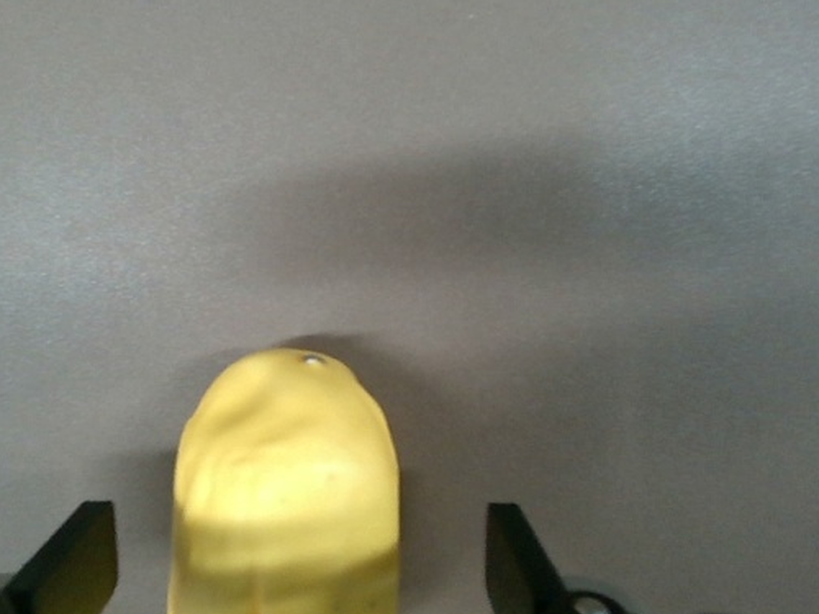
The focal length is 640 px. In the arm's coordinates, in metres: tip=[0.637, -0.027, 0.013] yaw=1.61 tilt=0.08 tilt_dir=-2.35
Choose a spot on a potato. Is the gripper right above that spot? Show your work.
Potato: at (285, 513)
Spot straight below the gripper: (302, 544)
Error right in the image ≈ 0.001 m
Error up in the image ≈ 0.021 m
Image right, in the arm's axes = (cos(yaw), sin(yaw)) = (cos(1.61), sin(1.61)) = (-0.039, 0.999)
Image up, in the arm's axes = (-sin(yaw), cos(yaw)) = (-0.999, -0.039)
Move = error right × image right + error up × image up = 0.001 × (-0.039, 0.999) + 0.021 × (-0.999, -0.039) = (-0.021, 0.000) m
Target = tip + move = (0.637, -0.027) + (-0.021, 0.000) = (0.616, -0.027) m
Length of the move = √((-0.021)² + 0.000²) = 0.021 m
Lined up (within 0.02 m)? 0.021 ≥ 0.02, so no
